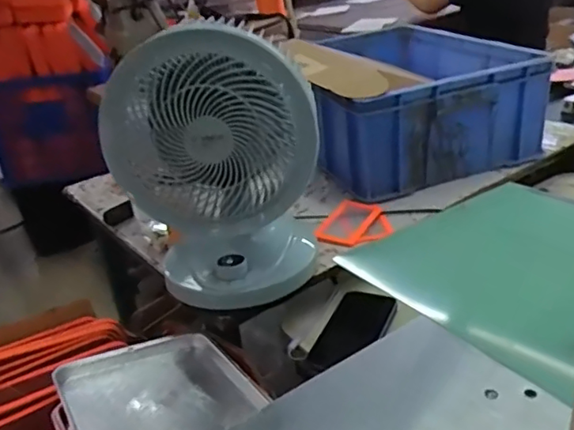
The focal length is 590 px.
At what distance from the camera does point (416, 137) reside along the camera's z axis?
0.854m

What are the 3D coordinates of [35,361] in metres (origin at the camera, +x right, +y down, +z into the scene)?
(-0.305, 0.178, 0.711)

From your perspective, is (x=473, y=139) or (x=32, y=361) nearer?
(x=32, y=361)

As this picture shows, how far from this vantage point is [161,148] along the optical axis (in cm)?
61.8

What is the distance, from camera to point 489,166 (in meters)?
0.931

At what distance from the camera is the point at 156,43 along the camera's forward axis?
1.897ft

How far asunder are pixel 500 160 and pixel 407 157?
0.575 ft

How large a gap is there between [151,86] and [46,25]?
66.50 inches

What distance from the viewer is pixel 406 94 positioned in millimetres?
814

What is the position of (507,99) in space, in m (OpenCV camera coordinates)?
(0.331, -0.173, 0.882)

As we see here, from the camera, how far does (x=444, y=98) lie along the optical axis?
834 millimetres

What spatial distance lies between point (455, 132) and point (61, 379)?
24.70 inches

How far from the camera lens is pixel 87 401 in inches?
24.15

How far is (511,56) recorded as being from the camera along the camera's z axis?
973mm

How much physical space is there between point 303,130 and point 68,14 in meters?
1.762

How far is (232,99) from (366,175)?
12.68 inches

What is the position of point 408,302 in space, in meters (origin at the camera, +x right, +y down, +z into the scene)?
(0.142, 0.102, 0.686)

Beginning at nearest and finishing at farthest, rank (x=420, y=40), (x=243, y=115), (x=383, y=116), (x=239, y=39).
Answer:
(x=239, y=39), (x=243, y=115), (x=383, y=116), (x=420, y=40)

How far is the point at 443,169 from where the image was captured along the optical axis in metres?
0.902

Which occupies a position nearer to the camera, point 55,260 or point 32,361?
point 32,361

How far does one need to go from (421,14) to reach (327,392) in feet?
6.361

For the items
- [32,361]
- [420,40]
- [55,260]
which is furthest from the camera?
[55,260]

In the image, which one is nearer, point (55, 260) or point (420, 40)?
point (420, 40)
